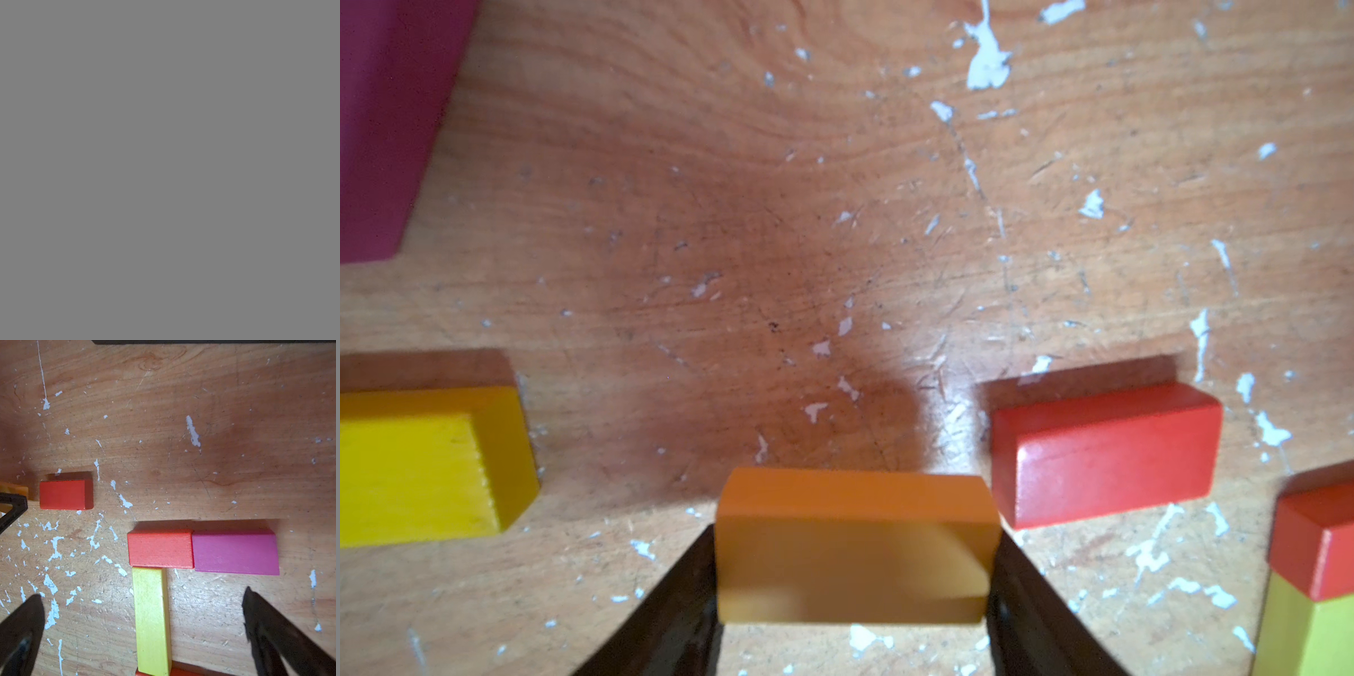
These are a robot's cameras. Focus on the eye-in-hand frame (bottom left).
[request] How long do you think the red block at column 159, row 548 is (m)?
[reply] approximately 0.058 meters
